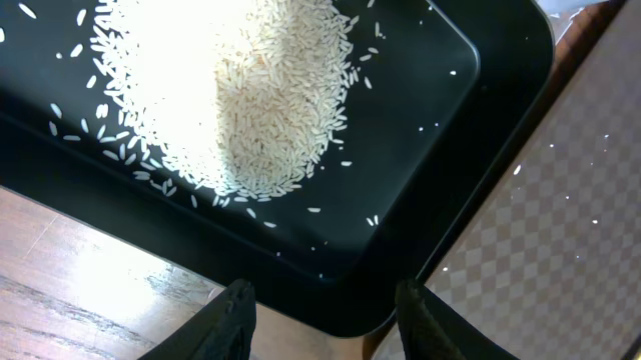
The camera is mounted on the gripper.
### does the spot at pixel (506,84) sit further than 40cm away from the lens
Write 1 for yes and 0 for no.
0

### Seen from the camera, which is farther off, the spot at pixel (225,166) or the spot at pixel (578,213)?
the spot at pixel (578,213)

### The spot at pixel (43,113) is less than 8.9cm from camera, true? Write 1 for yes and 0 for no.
0

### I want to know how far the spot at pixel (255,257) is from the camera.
roughly 17.6cm

